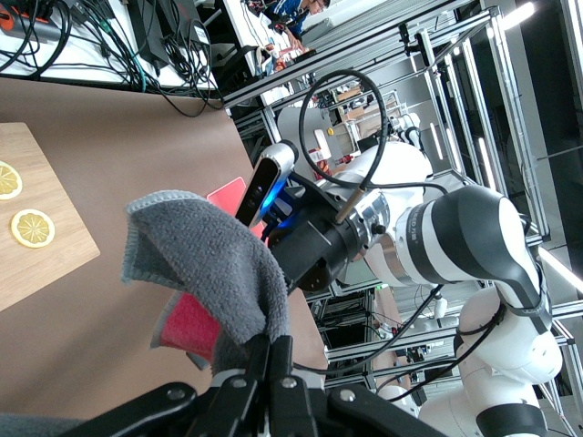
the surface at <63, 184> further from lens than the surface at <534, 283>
yes
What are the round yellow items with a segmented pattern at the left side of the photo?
Lemon slices, real or imitation
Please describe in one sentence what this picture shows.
A black gripper holds a grey cloth above a brown work surface, with a white robotic arm, metal framing and tangled cables in the surroundings.
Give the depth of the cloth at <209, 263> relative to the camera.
about 6.1in
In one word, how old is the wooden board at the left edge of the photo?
Indeterminable
